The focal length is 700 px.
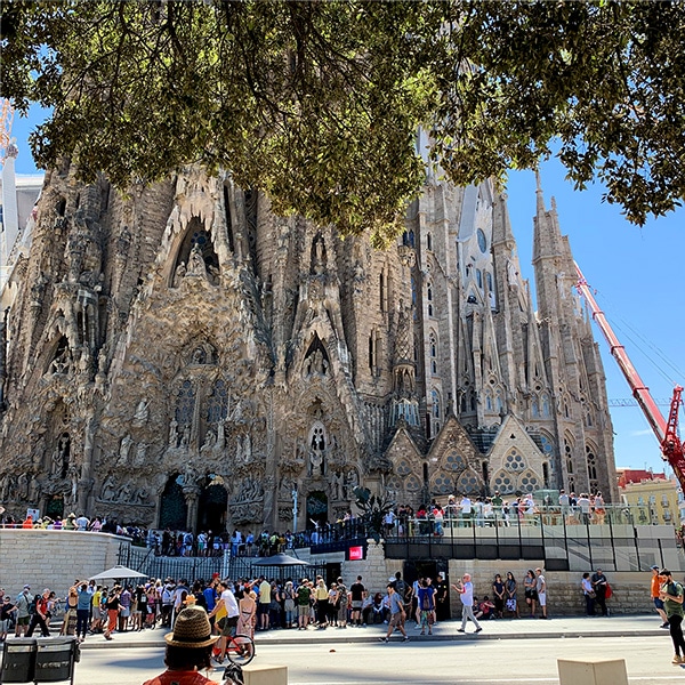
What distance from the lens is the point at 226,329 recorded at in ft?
111

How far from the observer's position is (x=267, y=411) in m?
31.5

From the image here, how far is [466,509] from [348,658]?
10.7 metres

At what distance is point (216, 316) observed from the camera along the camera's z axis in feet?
112

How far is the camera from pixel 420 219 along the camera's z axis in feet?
128

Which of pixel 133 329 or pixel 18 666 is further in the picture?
pixel 133 329

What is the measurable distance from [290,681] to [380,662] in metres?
2.24

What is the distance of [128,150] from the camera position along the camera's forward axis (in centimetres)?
1145

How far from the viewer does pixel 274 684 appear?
6078 mm

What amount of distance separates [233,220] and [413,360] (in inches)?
464

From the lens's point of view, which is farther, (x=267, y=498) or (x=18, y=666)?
(x=267, y=498)

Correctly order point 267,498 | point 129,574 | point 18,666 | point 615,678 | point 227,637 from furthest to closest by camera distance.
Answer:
point 267,498 > point 129,574 > point 227,637 > point 18,666 > point 615,678

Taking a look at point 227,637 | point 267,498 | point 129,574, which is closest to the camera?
point 227,637

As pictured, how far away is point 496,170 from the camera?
10602mm

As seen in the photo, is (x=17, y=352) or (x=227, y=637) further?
(x=17, y=352)

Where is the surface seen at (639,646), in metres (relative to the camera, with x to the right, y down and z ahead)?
(4.97, 5.08, 11.68)

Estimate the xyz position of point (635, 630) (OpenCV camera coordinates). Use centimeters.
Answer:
(595, 586, 1421)

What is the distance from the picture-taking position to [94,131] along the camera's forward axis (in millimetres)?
10992

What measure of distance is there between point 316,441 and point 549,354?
57.9ft

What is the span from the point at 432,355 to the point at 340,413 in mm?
7473

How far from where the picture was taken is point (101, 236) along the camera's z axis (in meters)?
37.0

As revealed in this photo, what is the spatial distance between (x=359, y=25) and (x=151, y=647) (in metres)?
12.5

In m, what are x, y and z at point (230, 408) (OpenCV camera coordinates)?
(-5.36, 3.13, 33.31)
